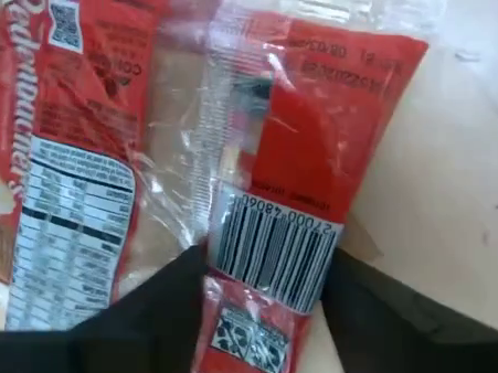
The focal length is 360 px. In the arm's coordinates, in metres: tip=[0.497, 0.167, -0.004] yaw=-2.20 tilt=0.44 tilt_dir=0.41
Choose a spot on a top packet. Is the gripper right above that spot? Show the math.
Top packet: pixel (286, 188)
Where the gripper would land: (259, 261)
Gap right in the picture ≈ 0.012 m
Gap up in the picture ≈ 0.025 m
Picture right, in the arm's axes = (cos(yaw), sin(yaw)) = (cos(-2.20), sin(-2.20)) = (-0.589, -0.808)
Picture up, in the arm's axes = (-sin(yaw), cos(yaw)) = (0.808, -0.589)
Move = gap right · picture right + gap up · picture up = 0.012 · (-0.589, -0.808) + 0.025 · (0.808, -0.589) = (0.013, -0.024) m
Target = tip + move = (0.497, 0.167) + (0.013, -0.024) = (0.510, 0.143) m
Distance to move = √(0.013² + (-0.024)²) = 0.027 m
Lined up (within 0.02 m)? 0.027 ≥ 0.02, so no
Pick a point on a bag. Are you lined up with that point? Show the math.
Bag: pixel (38, 153)
Where the gripper would land: (259, 261)
Gap right in the picture ≈ -0.066 m
Gap up in the picture ≈ 0.033 m
Picture right, in the arm's axes = (cos(yaw), sin(yaw)) = (cos(-2.20), sin(-2.20)) = (-0.589, -0.808)
Picture up, in the arm's axes = (-sin(yaw), cos(yaw)) = (0.808, -0.589)
Move = gap right · picture right + gap up · picture up = -0.066 · (-0.589, -0.808) + 0.033 · (0.808, -0.589) = (0.066, 0.034) m
Target = tip + move = (0.497, 0.167) + (0.066, 0.034) = (0.563, 0.201) m
Distance to move = √(0.066² + 0.034²) = 0.074 m
Lined up (within 0.02 m)? 0.074 ≥ 0.02, so no
